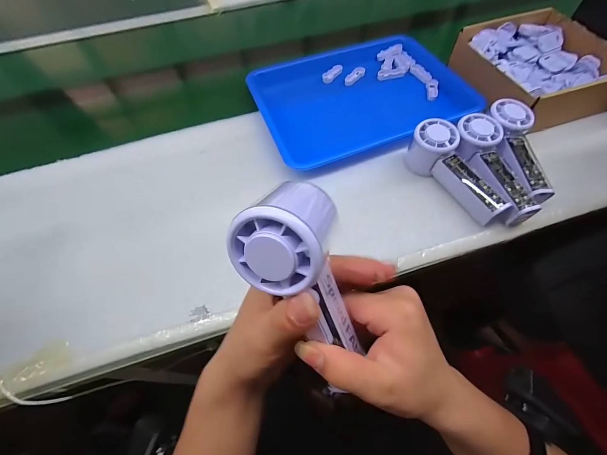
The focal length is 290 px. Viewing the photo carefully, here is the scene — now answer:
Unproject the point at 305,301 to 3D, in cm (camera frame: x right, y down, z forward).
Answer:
(0.1, 4.2, 16.6)

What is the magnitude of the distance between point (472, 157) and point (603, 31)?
13.54 inches

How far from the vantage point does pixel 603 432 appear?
455 millimetres

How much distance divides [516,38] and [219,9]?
0.654 metres

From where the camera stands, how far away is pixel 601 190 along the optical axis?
407mm

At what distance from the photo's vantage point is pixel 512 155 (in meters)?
0.392

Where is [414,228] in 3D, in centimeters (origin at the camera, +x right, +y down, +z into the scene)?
(14.6, 0.1, 38.1)

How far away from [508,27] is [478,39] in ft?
0.217

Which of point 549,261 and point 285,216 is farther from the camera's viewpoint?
point 549,261

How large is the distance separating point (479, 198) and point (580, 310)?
27.4 cm

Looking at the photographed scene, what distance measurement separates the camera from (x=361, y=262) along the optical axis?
214 millimetres

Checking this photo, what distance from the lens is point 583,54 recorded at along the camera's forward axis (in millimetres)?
483

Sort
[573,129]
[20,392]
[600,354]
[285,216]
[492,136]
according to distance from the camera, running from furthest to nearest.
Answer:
[573,129] > [600,354] > [492,136] > [20,392] > [285,216]

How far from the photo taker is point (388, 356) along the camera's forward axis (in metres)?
0.202

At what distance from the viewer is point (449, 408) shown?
0.705 feet

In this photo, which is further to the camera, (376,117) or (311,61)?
(311,61)

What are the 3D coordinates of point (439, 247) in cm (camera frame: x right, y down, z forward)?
(17.0, 2.5, 36.4)

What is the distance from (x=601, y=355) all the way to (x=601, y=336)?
2.9 cm

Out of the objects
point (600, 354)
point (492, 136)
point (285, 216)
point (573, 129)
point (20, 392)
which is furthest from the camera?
point (573, 129)

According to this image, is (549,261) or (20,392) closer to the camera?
(20,392)

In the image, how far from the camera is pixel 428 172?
41.4 cm

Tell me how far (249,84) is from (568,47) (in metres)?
0.555

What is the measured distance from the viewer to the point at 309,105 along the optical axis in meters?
0.513
